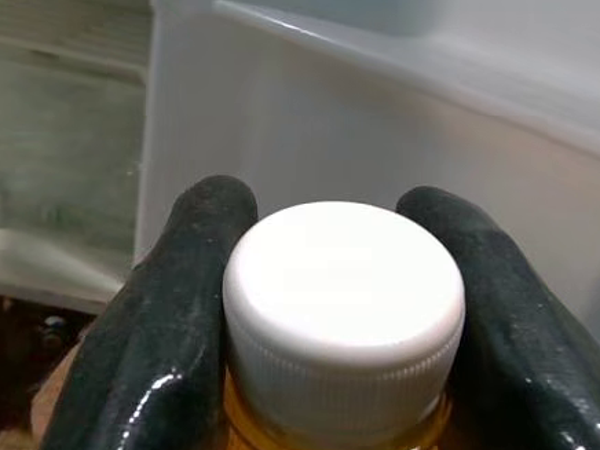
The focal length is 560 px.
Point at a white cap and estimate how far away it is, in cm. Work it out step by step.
Location: (343, 295)
Edge pixels: (296, 443), (375, 208)
Size in pixels = sqrt((375 - 296)**2 + (443 - 208)**2) = 248 px
True size ~ 3.0 cm
Distance from the camera = focal length * true size / size in pixels = 560 * 3.0 / 248 = 6.8 cm
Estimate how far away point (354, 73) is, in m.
0.287
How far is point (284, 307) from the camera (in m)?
0.060
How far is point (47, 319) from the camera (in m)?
0.881
